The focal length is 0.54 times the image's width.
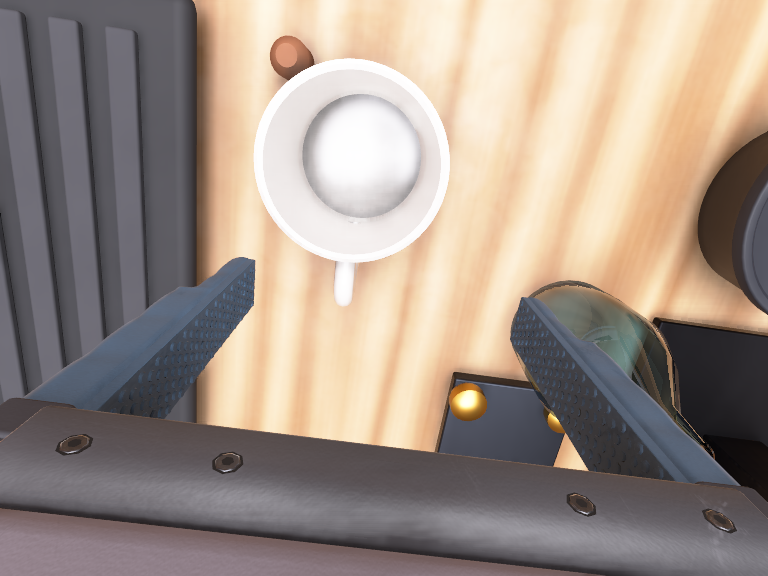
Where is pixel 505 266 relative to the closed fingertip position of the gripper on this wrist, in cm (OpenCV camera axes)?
(8.8, -2.2, 10.1)

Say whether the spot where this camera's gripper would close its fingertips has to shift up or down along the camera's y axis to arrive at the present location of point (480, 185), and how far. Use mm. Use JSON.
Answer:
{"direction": "up", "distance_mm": 77}

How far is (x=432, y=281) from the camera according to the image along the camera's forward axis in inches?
12.34

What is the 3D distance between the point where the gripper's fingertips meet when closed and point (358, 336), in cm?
12.6

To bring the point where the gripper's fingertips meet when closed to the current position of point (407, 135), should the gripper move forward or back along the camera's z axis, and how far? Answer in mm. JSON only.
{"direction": "forward", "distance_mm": 65}

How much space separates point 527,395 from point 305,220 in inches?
8.75

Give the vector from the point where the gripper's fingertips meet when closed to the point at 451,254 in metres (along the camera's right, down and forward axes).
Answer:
(0.048, -0.031, 0.098)

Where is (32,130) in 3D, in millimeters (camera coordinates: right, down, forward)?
(-204, -91, 245)

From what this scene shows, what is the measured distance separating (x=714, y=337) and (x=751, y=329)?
39 mm

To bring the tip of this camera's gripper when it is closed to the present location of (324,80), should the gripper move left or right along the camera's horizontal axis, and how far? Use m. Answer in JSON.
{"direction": "left", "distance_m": 0.029}

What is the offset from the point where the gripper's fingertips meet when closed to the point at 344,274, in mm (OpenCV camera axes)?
(-22, -13, 15)

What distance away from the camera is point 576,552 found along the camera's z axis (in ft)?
0.20

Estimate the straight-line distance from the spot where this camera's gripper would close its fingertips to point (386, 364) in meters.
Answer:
0.14

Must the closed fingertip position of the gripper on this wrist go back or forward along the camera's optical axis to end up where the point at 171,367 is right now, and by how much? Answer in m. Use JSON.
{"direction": "back", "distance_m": 0.083}

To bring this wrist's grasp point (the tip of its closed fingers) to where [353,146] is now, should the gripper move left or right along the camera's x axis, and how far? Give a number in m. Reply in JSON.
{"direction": "left", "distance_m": 0.021}

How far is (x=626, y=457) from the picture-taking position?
0.11 m

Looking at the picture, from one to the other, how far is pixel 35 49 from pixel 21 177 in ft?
0.24

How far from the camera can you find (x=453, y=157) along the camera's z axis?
0.931 ft

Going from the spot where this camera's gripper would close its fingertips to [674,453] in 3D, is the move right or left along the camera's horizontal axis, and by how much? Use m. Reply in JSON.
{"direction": "right", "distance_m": 0.070}

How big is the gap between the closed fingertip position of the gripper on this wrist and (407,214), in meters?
0.06
